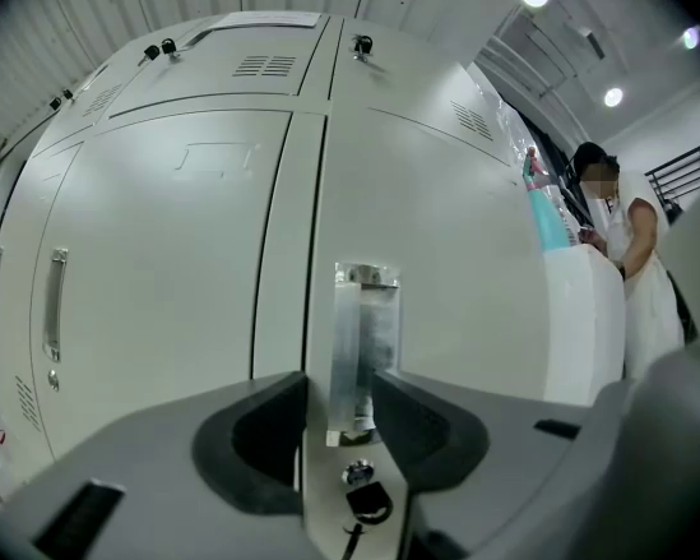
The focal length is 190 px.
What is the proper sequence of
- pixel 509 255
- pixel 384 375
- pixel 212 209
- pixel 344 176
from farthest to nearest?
pixel 509 255 → pixel 344 176 → pixel 212 209 → pixel 384 375

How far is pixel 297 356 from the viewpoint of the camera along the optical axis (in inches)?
4.41

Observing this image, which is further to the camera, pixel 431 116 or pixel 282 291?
pixel 431 116

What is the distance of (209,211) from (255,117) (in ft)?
0.33

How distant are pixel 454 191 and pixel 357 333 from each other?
16.0cm

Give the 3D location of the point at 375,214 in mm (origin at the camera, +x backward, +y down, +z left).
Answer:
(-130, -45, -18)

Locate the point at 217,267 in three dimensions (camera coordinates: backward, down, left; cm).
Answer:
(-10.8, -0.8, 8.5)

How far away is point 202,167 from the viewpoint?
114 millimetres

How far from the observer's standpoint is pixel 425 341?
12.5 cm

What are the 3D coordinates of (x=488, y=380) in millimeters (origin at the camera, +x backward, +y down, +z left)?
(-134, 85, -119)

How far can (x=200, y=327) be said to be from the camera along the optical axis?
0.328 ft

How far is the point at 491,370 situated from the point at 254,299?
0.19 m

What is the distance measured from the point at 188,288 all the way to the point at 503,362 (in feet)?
0.83

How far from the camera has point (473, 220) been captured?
0.17m

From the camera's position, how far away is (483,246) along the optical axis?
0.16 meters

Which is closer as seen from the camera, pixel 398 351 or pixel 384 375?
pixel 384 375

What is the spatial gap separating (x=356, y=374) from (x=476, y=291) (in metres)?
0.11

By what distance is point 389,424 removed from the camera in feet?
0.26

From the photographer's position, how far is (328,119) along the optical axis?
14.8 centimetres

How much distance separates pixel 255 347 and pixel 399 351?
0.299ft

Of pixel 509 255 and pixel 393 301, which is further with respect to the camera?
pixel 509 255

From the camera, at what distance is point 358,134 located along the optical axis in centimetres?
15.1

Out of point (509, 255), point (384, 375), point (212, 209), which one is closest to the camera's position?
point (384, 375)
